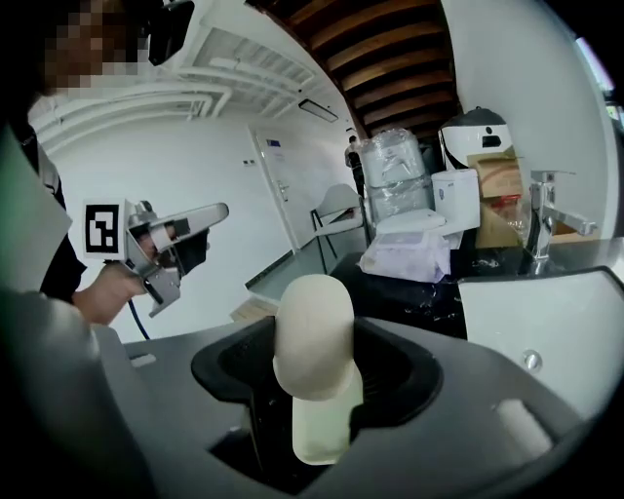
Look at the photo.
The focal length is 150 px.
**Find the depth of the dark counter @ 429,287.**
0.21 m

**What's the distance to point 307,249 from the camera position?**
2.45 m

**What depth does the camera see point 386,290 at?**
0.25 m

